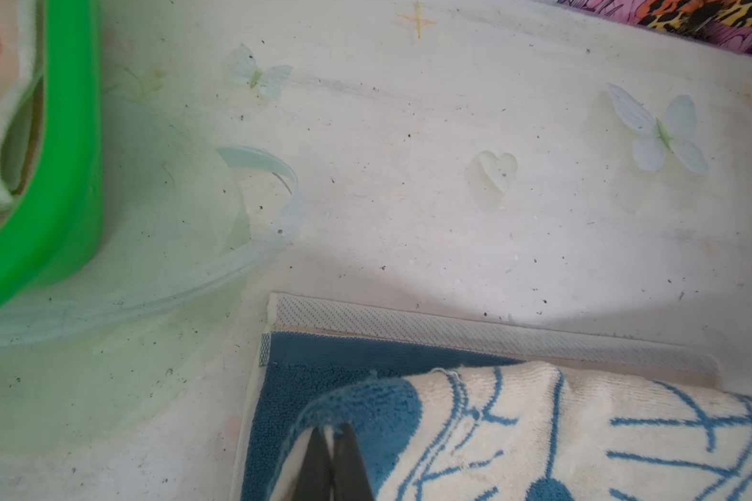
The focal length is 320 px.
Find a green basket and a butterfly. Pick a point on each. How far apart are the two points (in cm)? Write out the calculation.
Green basket: pixel (45, 239), depth ≈ 9.8 cm
Butterfly: pixel (266, 80), depth ≈ 23.1 cm
Gap across the image ≈ 12.2 cm
Depth gap = 23.1 - 9.8 = 13.3 cm
Straight-line distance = √(gap across the image² + depth gap²) = √(12.2² + 13.3²) = 18.0 cm
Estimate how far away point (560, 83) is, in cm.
28.9
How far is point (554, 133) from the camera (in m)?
0.275
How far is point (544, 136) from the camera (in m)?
0.272
